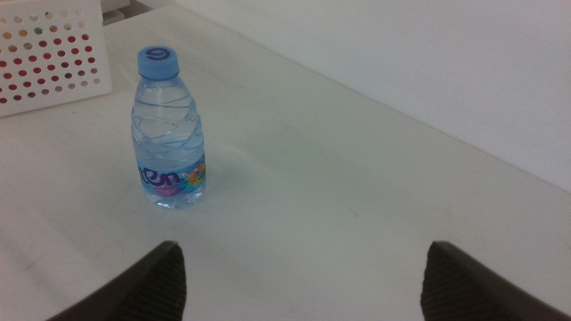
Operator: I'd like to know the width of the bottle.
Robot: Somewhere near 6.2 cm.
